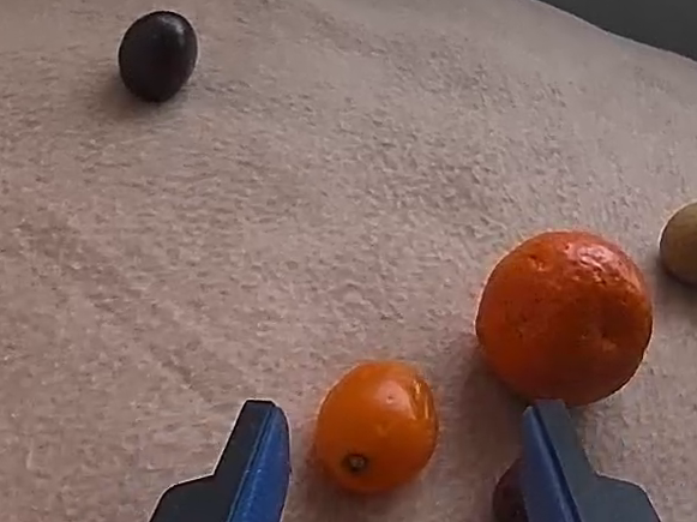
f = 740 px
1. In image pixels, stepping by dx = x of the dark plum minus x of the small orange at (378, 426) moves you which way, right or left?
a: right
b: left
b
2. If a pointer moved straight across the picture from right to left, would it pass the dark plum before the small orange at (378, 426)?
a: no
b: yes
a
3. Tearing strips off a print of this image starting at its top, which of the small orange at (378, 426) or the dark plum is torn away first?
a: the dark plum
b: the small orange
a
